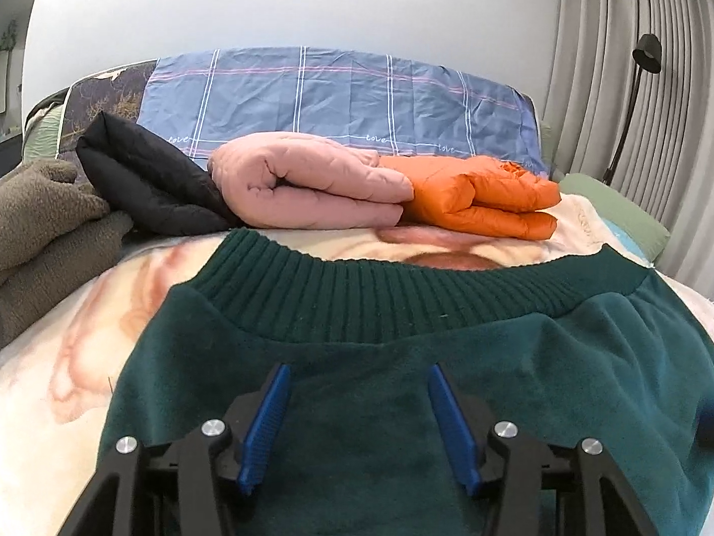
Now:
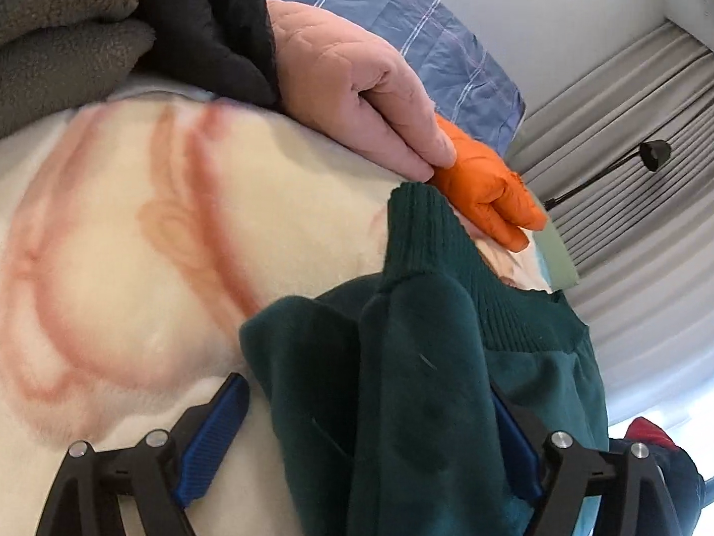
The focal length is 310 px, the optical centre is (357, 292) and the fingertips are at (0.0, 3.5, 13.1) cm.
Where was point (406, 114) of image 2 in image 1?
[319, 178]
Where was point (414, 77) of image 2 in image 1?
[303, 148]
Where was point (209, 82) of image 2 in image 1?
[175, 231]
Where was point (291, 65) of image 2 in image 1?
[226, 192]
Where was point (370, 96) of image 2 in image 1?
[289, 181]
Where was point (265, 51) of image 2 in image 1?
[204, 192]
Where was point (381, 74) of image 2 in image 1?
[264, 164]
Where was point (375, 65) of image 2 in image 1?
[252, 161]
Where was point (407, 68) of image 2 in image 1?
[292, 145]
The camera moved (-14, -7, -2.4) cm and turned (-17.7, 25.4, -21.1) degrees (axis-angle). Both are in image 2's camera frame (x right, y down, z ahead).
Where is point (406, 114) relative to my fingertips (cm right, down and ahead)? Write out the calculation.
In image 1: (319, 178)
Lens distortion: noticeable, but triangulation still works here
With the camera's turn undone = (319, 178) rotated by (17.7, -25.4, 21.1) degrees = (224, -19)
Shift in x = 224 - 406 = -182 px
Pixels from centre = 224 - 357 = -133 px
Depth = (focal length × move right - pixels from centre × move ahead) / shift = (310 × (-14) - (-133) × (-2.4)) / (-182) = (-4340 - 319.2) / (-182) = -4659.2 / (-182) = 25.6 cm
Right of the camera ≈ 4.6 cm
Down from the camera ≈ -16.8 cm
From the fingertips = (right, down, depth) - fingertips = (4.6, -16.8, 25.6) - (0.0, 3.5, 13.1) = (4.6, -20.3, 12.5) cm
Between the fingers? no
